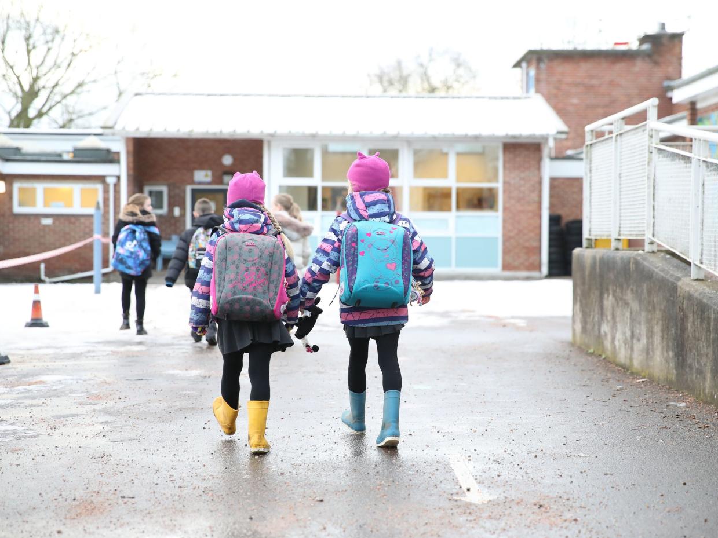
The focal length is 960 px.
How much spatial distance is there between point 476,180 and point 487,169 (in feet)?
1.46

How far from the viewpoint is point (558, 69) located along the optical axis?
3509 centimetres

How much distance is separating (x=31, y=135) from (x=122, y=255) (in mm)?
18154

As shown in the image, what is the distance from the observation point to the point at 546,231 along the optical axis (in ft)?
81.9

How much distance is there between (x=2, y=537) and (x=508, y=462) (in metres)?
2.67

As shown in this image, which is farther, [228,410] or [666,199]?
[666,199]

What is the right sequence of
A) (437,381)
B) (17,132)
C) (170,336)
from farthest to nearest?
1. (17,132)
2. (170,336)
3. (437,381)

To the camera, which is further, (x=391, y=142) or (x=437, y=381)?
(x=391, y=142)

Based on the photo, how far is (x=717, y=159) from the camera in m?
7.23

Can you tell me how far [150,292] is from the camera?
764 inches

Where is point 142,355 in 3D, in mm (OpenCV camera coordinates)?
(-2269, 904, 10102)

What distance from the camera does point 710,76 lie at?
18.5 metres

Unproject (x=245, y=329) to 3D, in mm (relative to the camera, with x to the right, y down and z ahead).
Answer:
(-664, 357, 5668)

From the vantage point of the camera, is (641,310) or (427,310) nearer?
(641,310)

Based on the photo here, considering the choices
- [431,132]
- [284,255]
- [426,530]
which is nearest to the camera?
[426,530]

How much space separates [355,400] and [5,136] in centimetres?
2373

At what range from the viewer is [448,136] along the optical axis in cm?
2419

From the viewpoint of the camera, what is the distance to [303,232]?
11.0m

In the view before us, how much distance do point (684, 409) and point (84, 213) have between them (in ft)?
70.3

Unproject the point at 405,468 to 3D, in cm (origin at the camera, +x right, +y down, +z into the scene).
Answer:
(25, 107, 516)

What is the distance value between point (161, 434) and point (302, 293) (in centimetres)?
131

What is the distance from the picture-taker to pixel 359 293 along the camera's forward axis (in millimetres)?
5496

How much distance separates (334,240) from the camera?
222 inches
